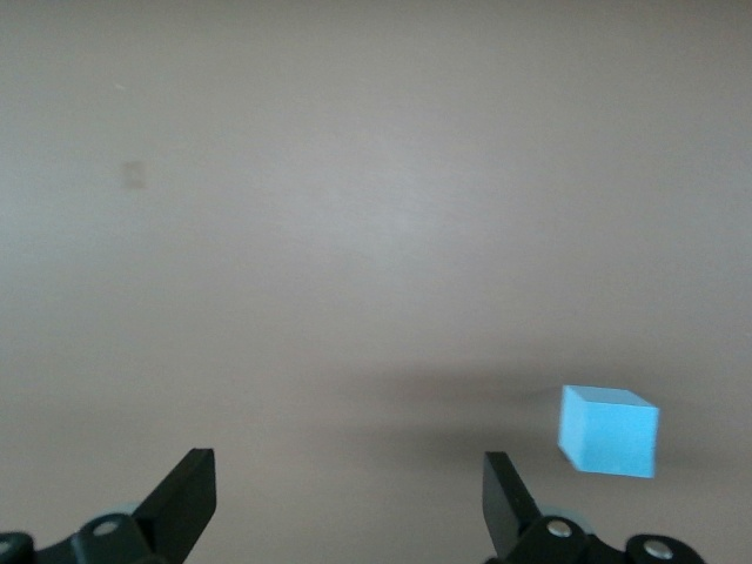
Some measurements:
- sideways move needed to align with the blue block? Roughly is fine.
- 20 centimeters to the right.
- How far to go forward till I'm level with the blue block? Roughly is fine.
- 20 centimeters.
